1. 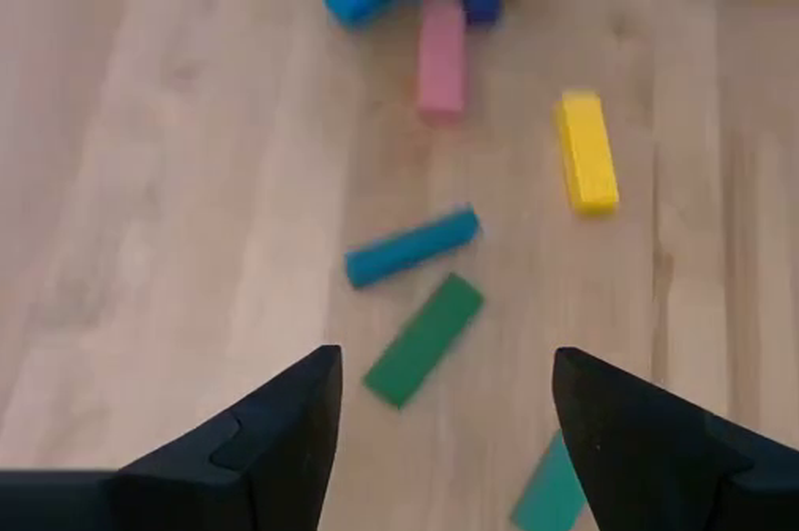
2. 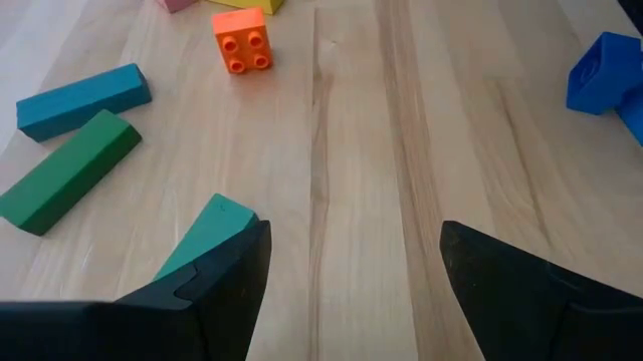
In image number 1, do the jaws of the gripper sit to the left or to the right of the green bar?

left

